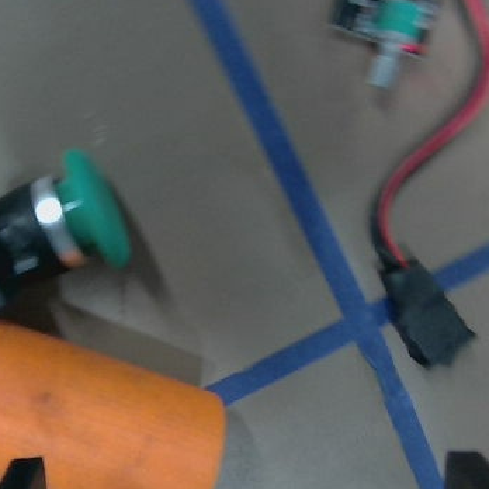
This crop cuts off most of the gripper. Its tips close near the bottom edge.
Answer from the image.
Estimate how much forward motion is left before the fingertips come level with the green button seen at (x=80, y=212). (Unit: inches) 1.4in in the pointing direction.
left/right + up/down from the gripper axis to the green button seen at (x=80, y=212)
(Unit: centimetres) Move 4.4cm to the left and 6.0cm up.
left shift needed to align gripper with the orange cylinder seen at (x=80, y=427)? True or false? true
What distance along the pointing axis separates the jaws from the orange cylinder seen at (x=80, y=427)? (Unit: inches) Estimated 1.2in.
